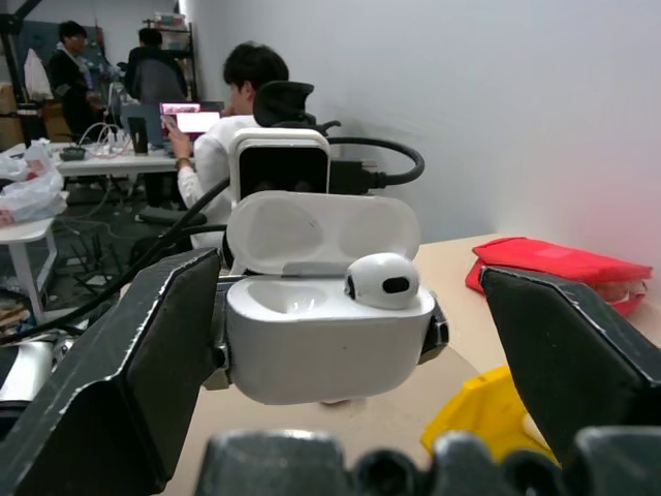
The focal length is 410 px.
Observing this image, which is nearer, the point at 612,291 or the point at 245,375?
the point at 245,375

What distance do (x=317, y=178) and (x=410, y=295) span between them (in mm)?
119

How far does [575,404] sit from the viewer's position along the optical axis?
0.225 ft

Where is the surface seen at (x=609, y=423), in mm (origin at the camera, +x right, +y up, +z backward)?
(44, -27, -62)

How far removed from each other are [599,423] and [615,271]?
1.968 feet

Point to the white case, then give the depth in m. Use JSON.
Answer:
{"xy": [325, 321], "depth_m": 0.095}

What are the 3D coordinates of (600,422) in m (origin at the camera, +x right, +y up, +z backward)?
(0.044, -0.028, -0.064)

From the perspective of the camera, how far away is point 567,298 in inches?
2.81

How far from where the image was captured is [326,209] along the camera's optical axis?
11.1 centimetres

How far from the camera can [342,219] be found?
11.1 cm

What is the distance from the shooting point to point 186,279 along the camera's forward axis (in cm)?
7.6

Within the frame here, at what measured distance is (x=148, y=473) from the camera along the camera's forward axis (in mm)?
64

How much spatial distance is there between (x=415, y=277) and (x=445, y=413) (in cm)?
25.5

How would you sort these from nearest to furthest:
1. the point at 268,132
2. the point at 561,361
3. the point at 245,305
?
the point at 561,361
the point at 245,305
the point at 268,132

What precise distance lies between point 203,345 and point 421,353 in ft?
0.198

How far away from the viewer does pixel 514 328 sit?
3.42 inches

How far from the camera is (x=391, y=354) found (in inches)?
4.04

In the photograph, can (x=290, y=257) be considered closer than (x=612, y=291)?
Yes
